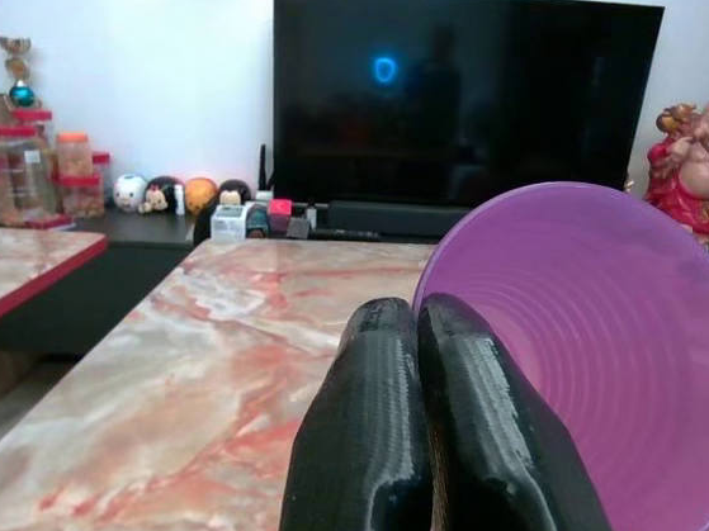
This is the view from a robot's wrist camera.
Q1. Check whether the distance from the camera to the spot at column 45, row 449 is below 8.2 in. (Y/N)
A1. N

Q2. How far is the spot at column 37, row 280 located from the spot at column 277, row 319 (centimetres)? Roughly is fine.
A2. 33 cm

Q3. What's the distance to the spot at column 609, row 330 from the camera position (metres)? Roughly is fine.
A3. 0.14 m

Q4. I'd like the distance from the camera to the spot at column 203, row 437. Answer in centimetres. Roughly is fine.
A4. 36 cm

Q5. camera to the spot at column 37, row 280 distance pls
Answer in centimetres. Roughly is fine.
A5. 65 cm

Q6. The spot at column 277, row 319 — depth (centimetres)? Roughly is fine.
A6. 55 cm

